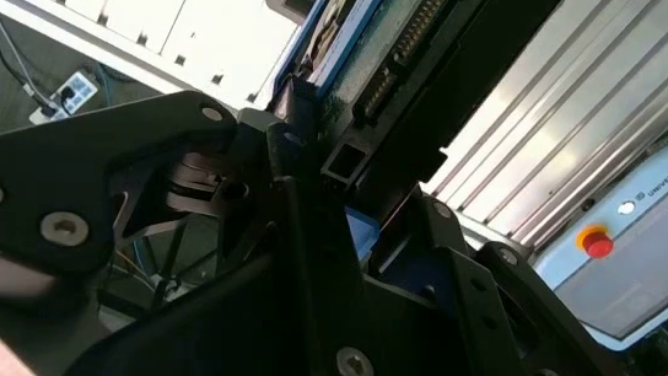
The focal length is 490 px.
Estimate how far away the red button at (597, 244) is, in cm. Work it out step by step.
Real size: about 3.2 cm
Edges: (588, 233), (607, 256)
Apparent size = sqrt((607 - 588)^2 + (256 - 233)^2) = 30 px
Depth = focal length * real size / apparent size = 490 * 3.2 / 30 = 52.3 cm
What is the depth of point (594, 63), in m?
0.49
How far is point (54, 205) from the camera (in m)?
0.07
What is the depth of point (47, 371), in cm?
6.2
